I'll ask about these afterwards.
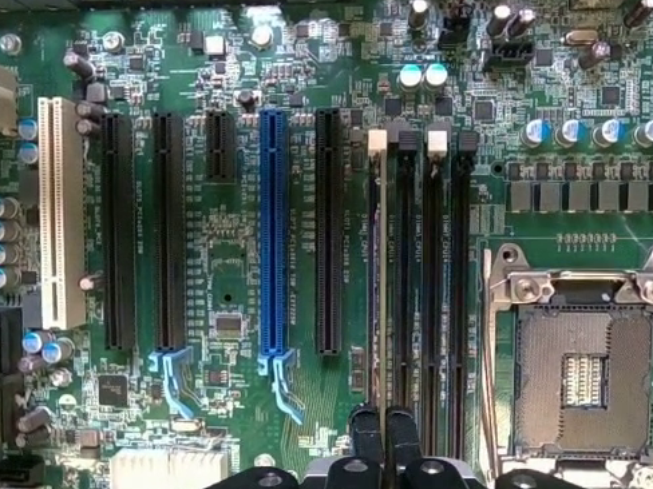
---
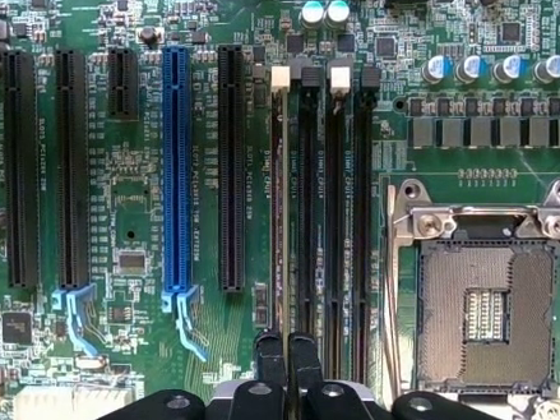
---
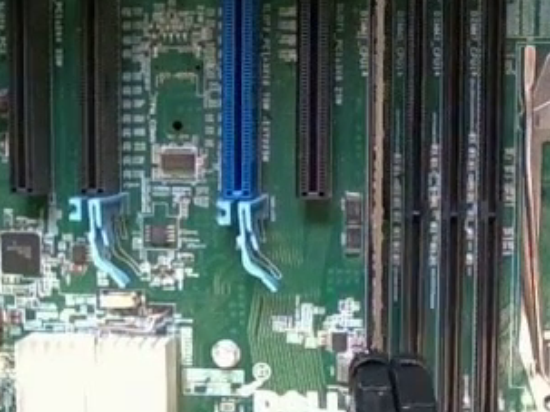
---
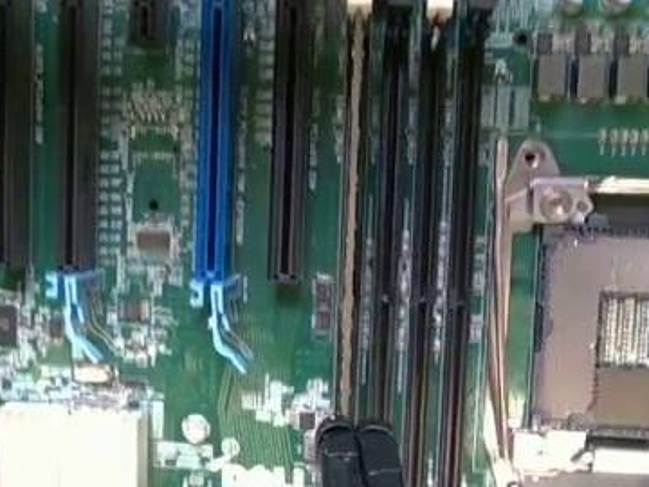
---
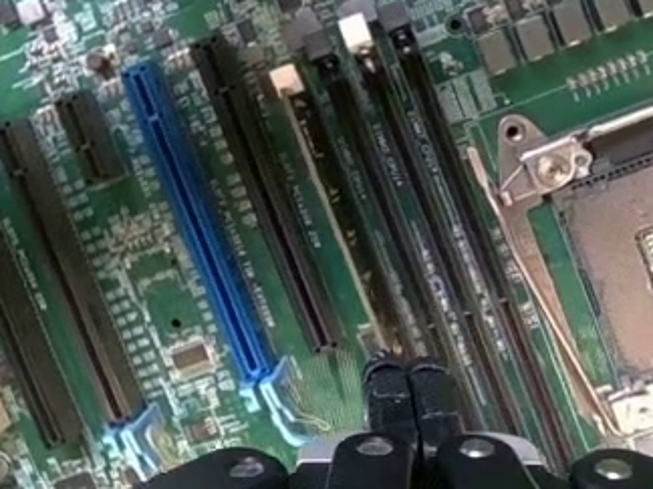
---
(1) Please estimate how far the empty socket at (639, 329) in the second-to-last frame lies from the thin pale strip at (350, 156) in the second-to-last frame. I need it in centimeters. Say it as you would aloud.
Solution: nine centimetres
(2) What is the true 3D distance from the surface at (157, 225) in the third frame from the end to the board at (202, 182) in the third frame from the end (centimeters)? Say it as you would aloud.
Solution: two centimetres
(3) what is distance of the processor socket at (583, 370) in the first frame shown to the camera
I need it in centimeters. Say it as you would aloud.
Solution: nineteen centimetres
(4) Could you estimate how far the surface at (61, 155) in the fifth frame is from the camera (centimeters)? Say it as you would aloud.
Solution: twenty-two centimetres
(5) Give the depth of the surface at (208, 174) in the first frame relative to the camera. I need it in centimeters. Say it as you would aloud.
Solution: twenty centimetres
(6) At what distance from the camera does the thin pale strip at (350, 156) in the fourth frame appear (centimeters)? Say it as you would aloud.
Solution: twenty centimetres
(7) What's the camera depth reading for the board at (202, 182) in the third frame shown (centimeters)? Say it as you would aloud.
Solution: twenty-one centimetres
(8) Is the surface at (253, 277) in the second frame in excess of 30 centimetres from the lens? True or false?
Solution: false
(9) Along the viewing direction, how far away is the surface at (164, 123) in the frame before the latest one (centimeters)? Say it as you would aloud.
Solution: twenty centimetres
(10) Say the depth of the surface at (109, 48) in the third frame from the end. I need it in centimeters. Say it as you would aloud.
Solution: twenty centimetres
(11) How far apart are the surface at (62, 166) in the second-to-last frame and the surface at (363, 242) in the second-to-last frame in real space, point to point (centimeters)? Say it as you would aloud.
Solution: nine centimetres
